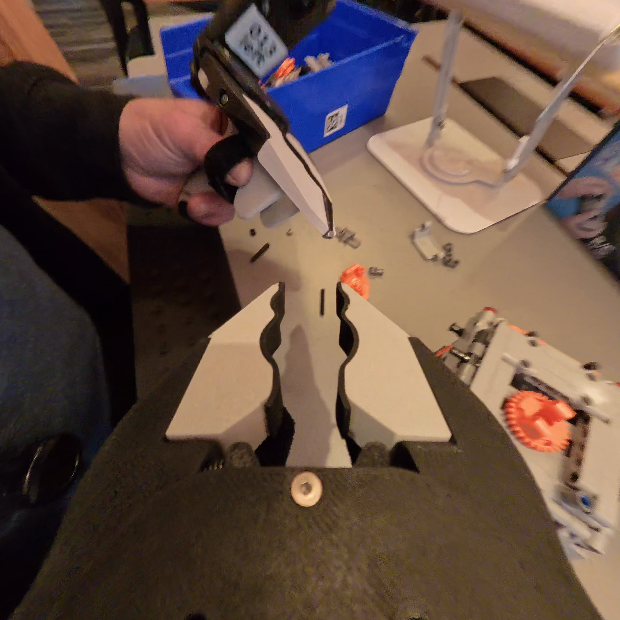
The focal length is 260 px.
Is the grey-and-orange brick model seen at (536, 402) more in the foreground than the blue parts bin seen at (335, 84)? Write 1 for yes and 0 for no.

1

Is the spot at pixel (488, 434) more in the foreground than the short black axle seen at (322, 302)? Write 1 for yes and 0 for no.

1

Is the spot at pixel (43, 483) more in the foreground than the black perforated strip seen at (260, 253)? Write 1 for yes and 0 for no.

1

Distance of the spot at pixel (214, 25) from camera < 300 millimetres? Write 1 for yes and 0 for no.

1

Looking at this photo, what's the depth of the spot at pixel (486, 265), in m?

I'd say 0.307 metres.

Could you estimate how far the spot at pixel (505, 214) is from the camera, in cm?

It's about 34.2 centimetres away.

